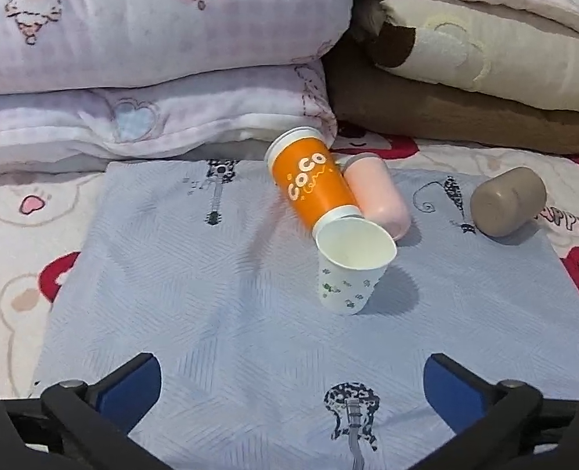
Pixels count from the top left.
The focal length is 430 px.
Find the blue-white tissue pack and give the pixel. No blue-white tissue pack visible
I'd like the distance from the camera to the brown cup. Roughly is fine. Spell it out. Forty-nine centimetres
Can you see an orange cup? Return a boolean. True
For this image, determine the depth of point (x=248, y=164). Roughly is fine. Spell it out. Fifty-eight centimetres
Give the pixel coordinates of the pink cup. (x=378, y=194)
